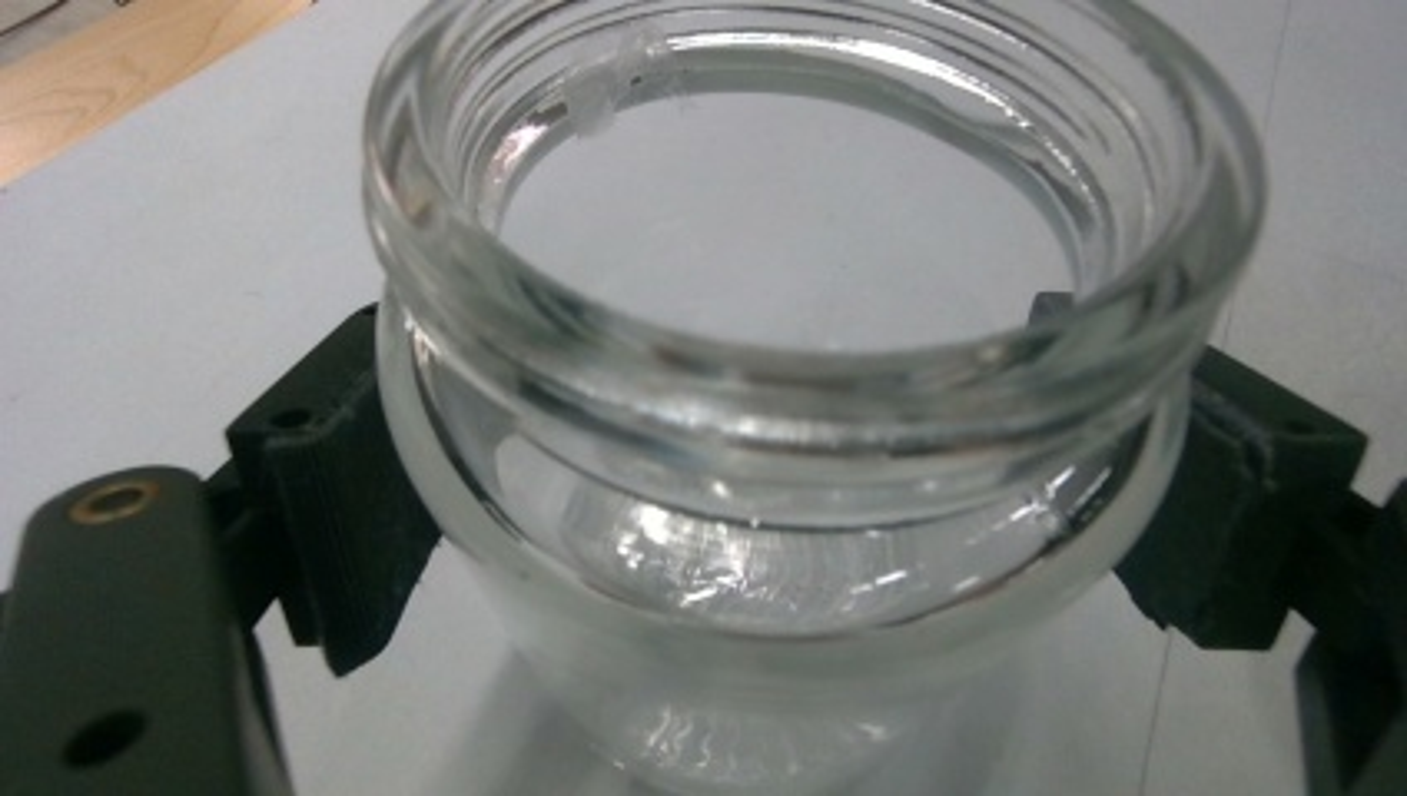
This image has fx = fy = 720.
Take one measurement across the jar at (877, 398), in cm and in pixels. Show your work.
Actual size ≈ 8.8 cm
Endpoints: (386, 398), (1186, 398)
Apparent size = 1186 - 386 = 800 px
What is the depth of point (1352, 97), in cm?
22.8
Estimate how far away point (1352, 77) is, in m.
0.23
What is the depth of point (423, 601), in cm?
13.5
